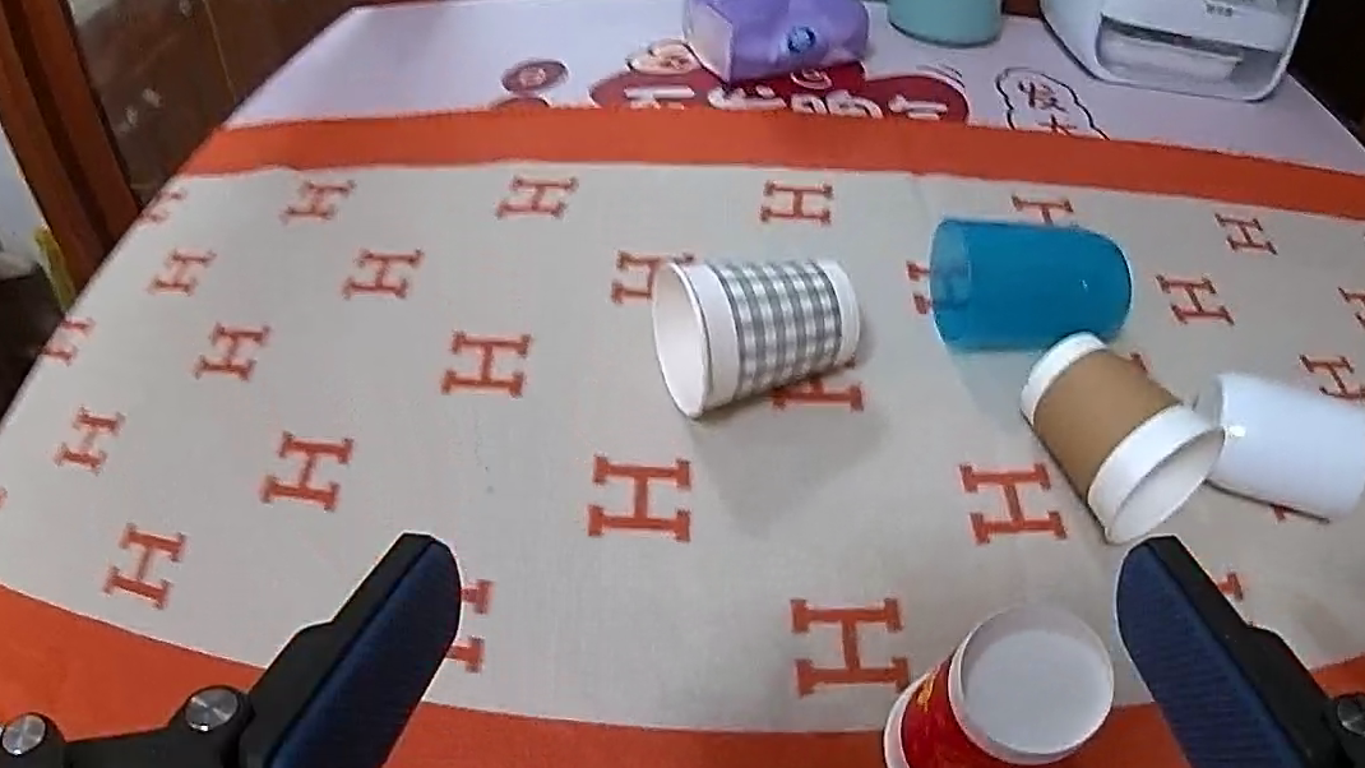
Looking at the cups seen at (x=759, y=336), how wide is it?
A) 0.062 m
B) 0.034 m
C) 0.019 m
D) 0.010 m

A

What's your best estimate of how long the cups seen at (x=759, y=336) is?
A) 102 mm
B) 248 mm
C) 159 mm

A

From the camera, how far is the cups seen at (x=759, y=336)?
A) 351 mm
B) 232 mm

A

